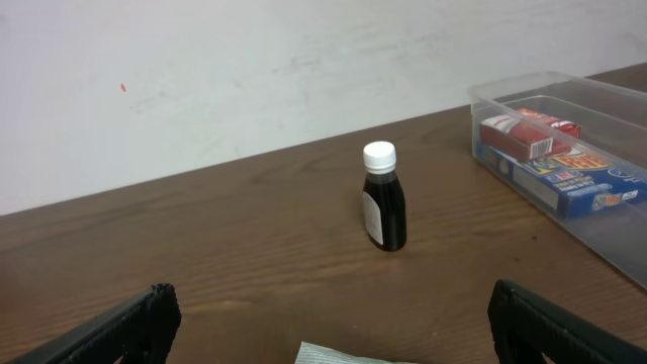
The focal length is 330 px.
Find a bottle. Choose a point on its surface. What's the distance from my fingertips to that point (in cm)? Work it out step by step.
Where the fingertips would meet: pixel (322, 298), depth ~ 9.5 cm
Bottle: pixel (382, 196), depth ~ 31.3 cm
Ahead = object depth - fingertip depth = 31.3 - 9.5 = 21.8 cm
Right of the fingertips ~ 5.5 cm
Down from the fingertips ~ -2.0 cm
Distance = sqrt(ahead**2 + right**2 + down**2) = sqrt(21.8**2 + 5.5**2 + (-2.0)**2) = 22.6 cm
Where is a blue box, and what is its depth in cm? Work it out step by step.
Location: (578, 185)
Opposite edges: (559, 213), (562, 155)
Size in the image = sqrt((562 - 559)**2 + (213 - 155)**2) = 58 px
True size ~ 5.9 cm
Depth = focal length * true size / size in the image = 330 * 5.9 / 58 = 33.6 cm
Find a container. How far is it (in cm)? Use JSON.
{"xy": [601, 212], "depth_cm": 28.3}
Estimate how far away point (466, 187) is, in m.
0.419
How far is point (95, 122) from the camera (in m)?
0.537
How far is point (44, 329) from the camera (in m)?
0.333
